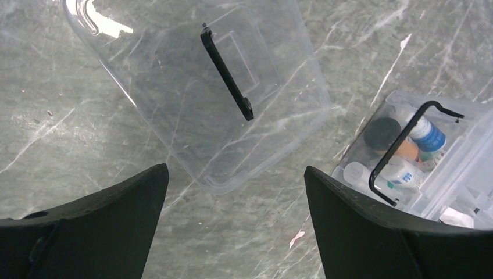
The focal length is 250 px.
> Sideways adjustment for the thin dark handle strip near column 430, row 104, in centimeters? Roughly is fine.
right: 19 centimeters
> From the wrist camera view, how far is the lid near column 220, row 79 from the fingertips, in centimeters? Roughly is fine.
12 centimeters
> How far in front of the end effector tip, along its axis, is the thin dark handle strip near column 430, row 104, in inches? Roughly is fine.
4 inches
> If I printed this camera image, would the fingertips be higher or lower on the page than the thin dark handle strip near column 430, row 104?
lower
